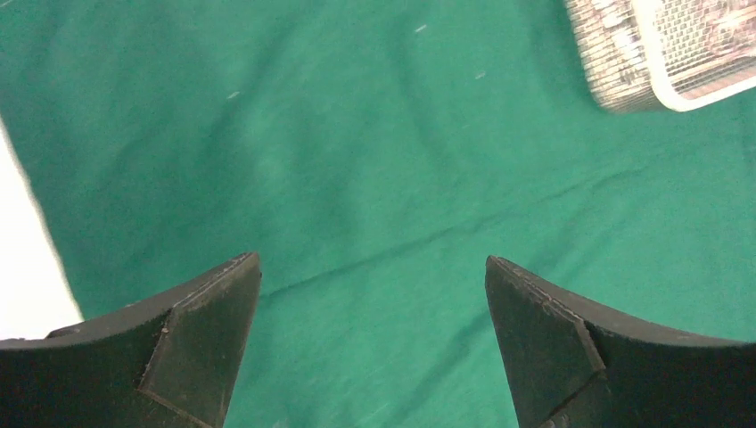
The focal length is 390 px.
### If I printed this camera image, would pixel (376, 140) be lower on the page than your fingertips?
no

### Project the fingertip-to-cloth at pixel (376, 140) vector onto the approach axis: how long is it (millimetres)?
around 153 millimetres

